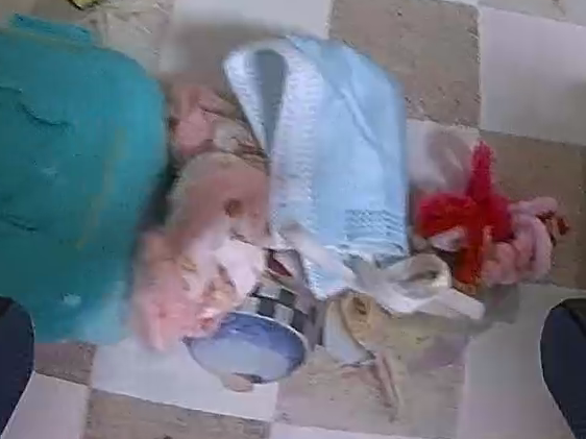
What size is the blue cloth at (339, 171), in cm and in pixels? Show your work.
Physical size: about 7.8 cm
Edge pixels: (299, 36), (366, 259)
Apparent size = sqrt((366 - 299)^2 + (259 - 36)^2) = 233 px
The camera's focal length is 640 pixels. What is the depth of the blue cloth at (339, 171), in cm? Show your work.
Depth = focal length * physical size / apparent size = 640 * 7.8 / 233 = 21.4 cm
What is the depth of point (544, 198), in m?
0.22
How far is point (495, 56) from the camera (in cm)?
26.6
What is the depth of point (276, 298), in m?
0.22
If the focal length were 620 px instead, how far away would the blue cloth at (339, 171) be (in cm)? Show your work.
Depth = focal length * physical size / apparent size = 620 * 7.8 / 233 = 20.8 cm
